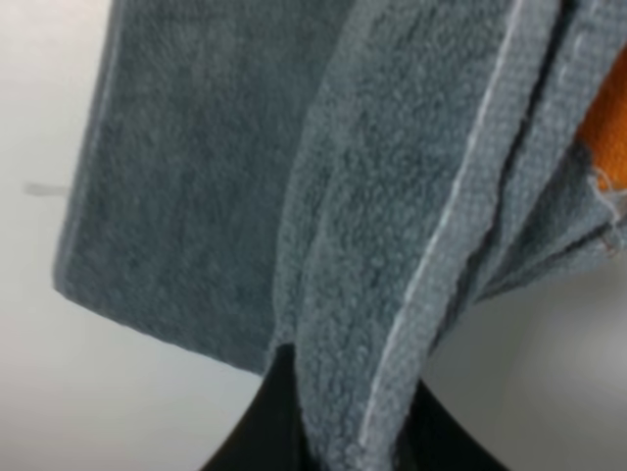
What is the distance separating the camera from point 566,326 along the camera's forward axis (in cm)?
26.2

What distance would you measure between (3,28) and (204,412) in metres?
0.18

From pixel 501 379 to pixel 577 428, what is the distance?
0.04m

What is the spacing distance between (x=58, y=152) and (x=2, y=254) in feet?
0.17

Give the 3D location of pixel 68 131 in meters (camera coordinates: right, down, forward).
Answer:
(-0.103, -0.043, 0.249)

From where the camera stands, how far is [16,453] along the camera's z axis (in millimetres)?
271

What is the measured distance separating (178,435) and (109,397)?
35 millimetres

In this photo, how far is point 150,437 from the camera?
27.0cm

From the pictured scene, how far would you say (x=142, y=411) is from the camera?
0.27m

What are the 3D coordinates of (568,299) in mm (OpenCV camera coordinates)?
(109, 27, 260)

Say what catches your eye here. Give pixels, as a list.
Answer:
- thin pale stitched hem (431, 285)

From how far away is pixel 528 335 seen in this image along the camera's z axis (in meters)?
0.26

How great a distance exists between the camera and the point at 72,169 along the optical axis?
251 mm

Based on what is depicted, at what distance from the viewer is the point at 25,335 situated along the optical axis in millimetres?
262

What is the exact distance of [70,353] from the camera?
264 mm
